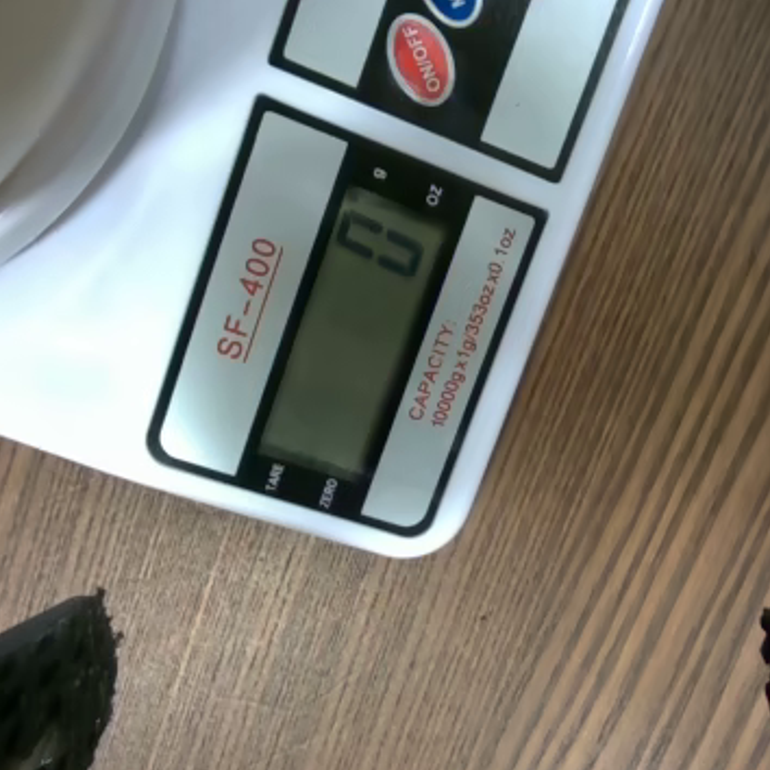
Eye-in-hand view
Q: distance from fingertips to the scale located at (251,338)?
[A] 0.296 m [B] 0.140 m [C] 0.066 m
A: C
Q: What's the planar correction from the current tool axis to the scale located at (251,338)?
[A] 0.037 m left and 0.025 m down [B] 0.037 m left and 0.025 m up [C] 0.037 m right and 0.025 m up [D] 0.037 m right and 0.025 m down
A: B
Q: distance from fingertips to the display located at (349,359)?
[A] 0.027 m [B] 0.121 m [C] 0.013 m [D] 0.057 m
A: D
